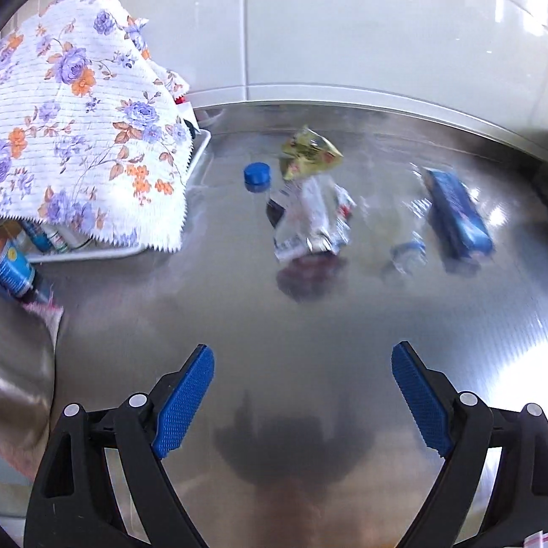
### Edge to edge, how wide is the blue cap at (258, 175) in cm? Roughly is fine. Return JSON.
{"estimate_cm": 3}

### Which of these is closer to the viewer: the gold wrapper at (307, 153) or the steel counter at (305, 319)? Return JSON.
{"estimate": "steel counter"}

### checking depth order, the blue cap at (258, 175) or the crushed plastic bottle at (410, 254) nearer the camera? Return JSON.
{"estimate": "crushed plastic bottle"}

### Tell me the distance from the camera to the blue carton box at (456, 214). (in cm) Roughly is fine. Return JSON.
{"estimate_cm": 24}

